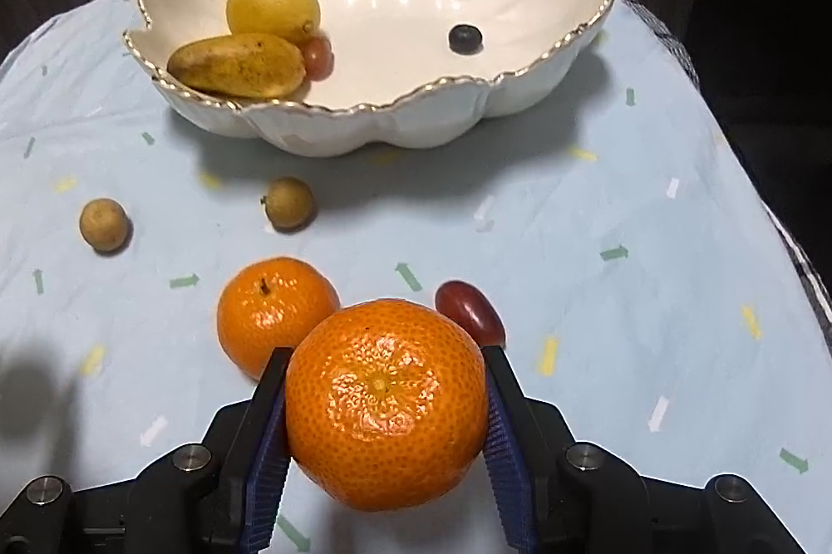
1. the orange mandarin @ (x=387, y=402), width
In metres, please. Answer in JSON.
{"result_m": 0.039}
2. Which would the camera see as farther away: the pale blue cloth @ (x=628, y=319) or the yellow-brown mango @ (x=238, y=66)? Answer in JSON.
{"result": "yellow-brown mango"}
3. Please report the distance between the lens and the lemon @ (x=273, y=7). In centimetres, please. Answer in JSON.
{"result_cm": 27.4}
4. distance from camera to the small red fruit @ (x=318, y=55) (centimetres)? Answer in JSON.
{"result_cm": 28.8}
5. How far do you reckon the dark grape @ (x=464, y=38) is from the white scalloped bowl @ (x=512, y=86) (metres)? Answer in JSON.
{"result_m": 0.105}
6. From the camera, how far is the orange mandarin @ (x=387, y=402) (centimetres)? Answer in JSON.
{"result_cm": 8.9}
